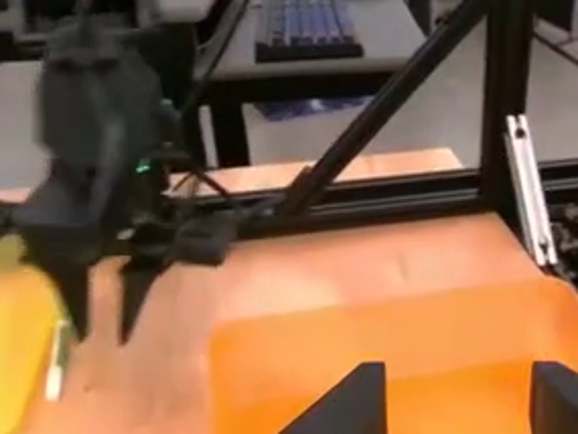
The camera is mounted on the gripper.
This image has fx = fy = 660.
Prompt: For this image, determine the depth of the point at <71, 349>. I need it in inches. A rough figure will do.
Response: approximately 21 inches

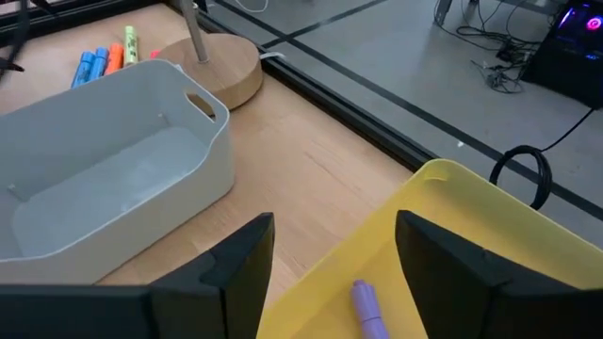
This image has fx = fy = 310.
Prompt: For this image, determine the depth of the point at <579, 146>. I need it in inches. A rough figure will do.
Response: approximately 60 inches

